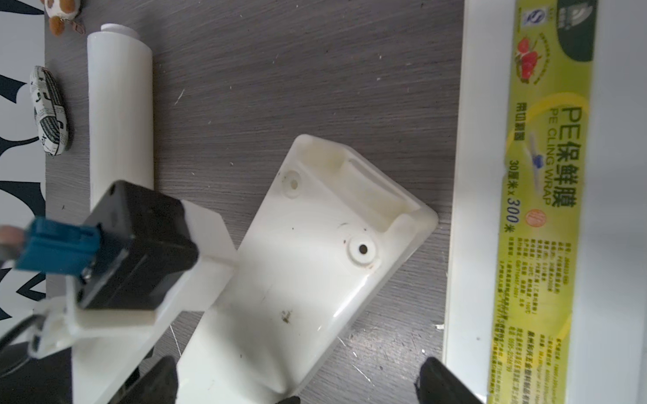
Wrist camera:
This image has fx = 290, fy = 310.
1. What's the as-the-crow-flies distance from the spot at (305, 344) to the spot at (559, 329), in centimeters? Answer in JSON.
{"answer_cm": 12.6}
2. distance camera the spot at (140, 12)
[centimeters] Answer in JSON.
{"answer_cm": 38.6}
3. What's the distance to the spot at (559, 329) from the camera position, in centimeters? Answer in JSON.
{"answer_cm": 14.8}
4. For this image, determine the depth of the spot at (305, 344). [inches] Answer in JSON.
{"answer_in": 6.1}
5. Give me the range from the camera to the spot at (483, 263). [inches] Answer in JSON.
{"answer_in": 6.6}
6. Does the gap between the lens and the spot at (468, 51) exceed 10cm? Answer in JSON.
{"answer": true}
